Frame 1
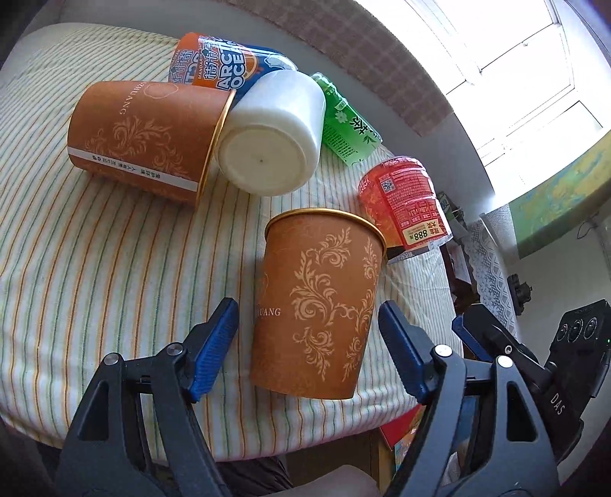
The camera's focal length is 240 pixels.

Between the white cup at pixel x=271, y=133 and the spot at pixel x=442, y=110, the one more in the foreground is the white cup at pixel x=271, y=133.
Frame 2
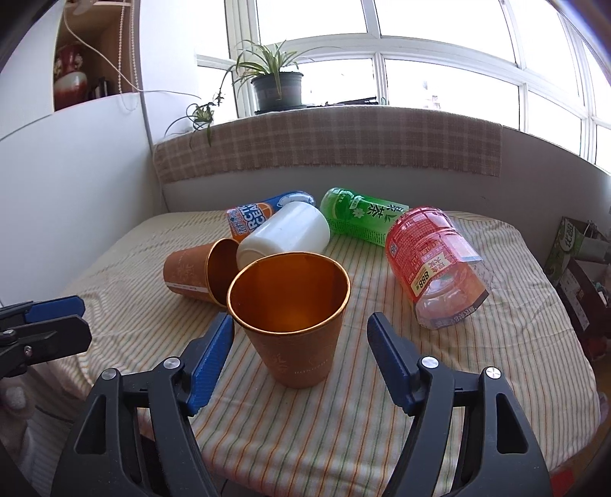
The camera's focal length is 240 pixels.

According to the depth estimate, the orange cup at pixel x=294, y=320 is 182 millimetres from the camera.
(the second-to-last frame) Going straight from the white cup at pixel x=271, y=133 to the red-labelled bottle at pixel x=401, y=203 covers 141 millimetres.
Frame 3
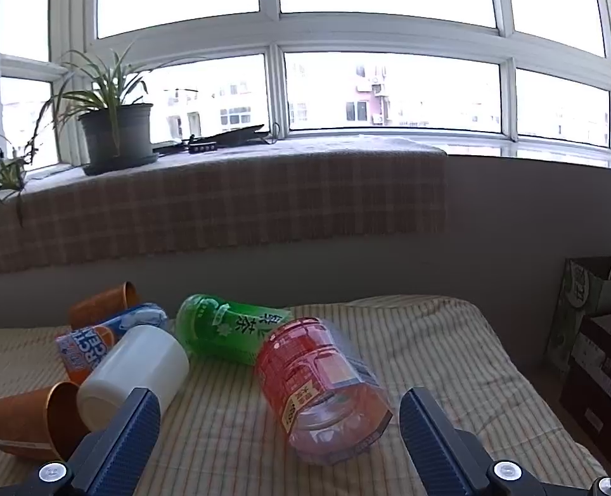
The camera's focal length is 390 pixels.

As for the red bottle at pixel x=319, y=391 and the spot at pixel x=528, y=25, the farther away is the spot at pixel x=528, y=25.
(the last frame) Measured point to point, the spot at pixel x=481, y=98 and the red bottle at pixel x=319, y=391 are 1438 millimetres apart.
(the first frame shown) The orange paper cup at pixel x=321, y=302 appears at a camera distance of 94 millimetres.
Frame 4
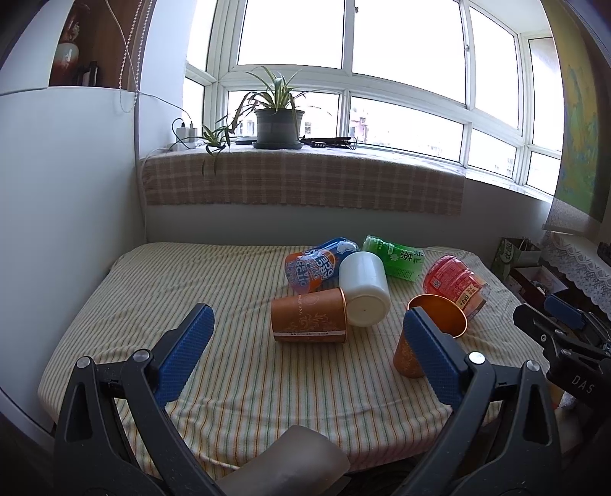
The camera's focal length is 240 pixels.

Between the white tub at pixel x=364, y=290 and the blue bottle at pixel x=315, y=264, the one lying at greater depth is the blue bottle.
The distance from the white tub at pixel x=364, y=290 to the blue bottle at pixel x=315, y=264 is 94 millimetres.
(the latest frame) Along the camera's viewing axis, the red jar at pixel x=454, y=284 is 293 millimetres out.
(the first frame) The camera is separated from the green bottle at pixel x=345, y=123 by 240 millimetres.
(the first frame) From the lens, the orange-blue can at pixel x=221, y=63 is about 136 millimetres away.
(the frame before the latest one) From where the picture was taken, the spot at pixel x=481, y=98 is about 1316 millimetres away.
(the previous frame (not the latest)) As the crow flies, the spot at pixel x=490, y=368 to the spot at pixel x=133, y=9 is 1445 millimetres.
